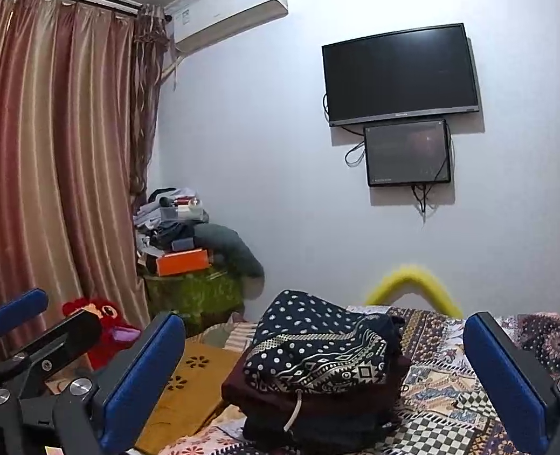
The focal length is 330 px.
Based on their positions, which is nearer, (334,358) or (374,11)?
(334,358)

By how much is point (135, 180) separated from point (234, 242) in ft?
2.69

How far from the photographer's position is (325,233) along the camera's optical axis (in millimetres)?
1665

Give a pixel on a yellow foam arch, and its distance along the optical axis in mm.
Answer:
[413,287], 1451 mm

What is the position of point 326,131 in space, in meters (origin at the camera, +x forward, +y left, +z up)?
(1.576, -0.224, 0.474)

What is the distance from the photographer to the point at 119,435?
7.4cm

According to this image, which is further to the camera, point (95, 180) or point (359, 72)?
point (95, 180)

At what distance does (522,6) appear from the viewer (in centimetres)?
95.4

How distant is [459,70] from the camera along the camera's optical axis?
3.777 feet

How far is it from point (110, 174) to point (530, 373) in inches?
78.12

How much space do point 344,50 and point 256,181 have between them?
2.768ft

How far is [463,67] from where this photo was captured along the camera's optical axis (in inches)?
44.84

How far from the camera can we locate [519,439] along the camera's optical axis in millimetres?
65

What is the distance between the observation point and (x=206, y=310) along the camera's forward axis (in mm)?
1686

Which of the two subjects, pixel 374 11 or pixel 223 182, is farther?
pixel 223 182

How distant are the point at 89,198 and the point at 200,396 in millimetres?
1320

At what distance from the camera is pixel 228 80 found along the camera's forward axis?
6.005ft

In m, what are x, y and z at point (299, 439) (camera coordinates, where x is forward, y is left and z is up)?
(0.456, -0.021, -0.341)
